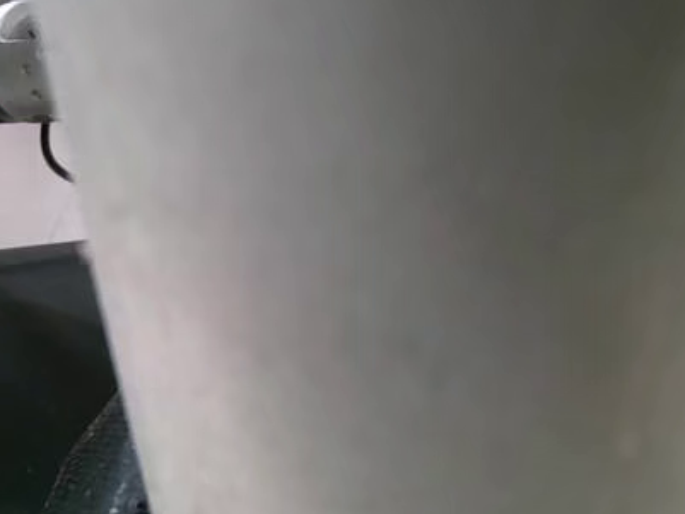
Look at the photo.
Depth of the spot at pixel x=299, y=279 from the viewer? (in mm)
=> Maybe 51mm.
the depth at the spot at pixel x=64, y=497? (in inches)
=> The spot at pixel x=64, y=497 sits about 3in away.
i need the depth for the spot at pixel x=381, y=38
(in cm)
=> 4cm or so.
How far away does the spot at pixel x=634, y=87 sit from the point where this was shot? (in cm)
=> 4cm from the camera.
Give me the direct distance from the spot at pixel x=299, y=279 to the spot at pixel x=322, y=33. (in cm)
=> Approximately 2cm.
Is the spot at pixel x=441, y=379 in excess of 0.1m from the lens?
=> no
